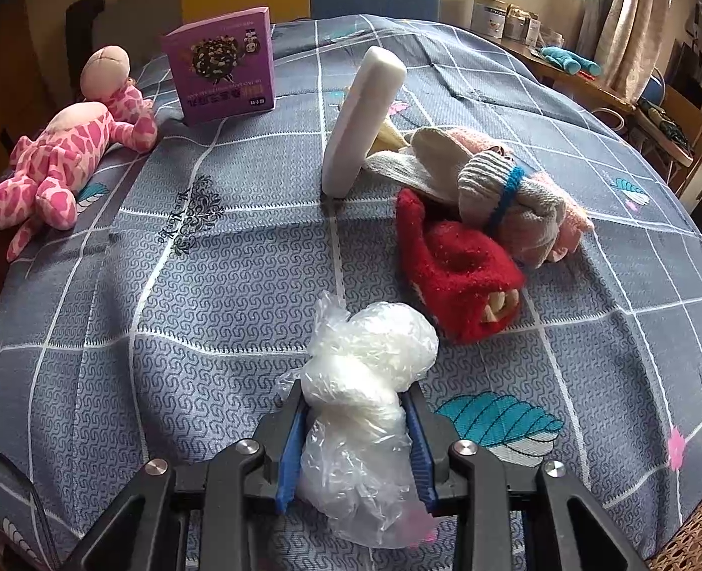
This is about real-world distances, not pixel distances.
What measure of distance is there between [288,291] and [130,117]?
1.225 feet

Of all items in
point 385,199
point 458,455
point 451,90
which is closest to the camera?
point 458,455

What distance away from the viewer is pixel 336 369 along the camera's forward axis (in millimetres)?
99

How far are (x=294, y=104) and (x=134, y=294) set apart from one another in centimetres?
25.6

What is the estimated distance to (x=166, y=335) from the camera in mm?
129

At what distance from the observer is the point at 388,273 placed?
162 mm

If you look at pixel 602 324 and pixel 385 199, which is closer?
pixel 602 324

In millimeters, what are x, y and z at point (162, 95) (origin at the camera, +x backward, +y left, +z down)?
(-394, 334, -345)

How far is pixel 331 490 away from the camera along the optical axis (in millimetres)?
81

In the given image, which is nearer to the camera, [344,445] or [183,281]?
[344,445]

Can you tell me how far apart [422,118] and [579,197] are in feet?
0.56

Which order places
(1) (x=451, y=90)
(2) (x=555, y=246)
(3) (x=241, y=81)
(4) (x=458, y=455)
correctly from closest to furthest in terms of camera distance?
(4) (x=458, y=455)
(2) (x=555, y=246)
(3) (x=241, y=81)
(1) (x=451, y=90)

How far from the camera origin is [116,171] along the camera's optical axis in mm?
233

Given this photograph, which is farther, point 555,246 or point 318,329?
point 555,246

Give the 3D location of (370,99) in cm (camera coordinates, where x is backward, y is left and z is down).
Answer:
(-14.2, -1.0, -9.9)

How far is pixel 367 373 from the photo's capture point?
3.93 inches

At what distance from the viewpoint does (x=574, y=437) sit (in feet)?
0.34

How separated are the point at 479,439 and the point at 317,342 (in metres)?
0.08

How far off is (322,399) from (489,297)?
90 mm

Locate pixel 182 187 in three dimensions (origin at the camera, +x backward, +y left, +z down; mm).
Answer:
(-203, 128, -77)

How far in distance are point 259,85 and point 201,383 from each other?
0.945 feet

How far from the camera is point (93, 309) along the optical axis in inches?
5.39

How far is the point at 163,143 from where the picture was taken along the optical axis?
0.741 ft
